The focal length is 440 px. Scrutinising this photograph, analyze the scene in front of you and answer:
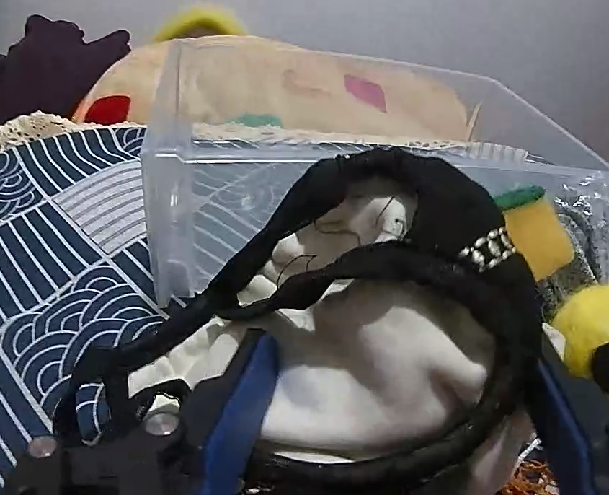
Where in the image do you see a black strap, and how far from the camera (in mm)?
[515,335], 86 mm

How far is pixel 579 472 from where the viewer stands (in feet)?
0.195

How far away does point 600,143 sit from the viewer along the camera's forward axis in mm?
1904

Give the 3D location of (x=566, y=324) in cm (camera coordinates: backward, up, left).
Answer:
(-14.3, -3.0, -9.6)

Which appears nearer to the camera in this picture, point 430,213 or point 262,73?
point 430,213

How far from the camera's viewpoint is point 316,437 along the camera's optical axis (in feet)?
0.329

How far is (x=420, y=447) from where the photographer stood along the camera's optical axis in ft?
0.310

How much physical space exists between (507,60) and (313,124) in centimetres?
163.8

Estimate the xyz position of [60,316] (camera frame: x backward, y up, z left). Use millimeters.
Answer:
(-179, -32, 113)

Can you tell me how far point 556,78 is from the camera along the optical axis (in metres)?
1.643

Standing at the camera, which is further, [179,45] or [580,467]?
[179,45]

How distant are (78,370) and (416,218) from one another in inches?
5.69

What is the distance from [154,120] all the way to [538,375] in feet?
0.521

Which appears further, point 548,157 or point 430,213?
point 548,157

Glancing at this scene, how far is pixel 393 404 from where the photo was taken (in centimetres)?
9.6

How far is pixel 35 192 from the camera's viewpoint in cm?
24.3

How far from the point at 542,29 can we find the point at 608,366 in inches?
74.29

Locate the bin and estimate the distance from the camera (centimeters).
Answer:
(225, 198), 16.7 centimeters

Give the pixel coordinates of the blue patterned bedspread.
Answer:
[1, 263]

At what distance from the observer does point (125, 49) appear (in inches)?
28.43
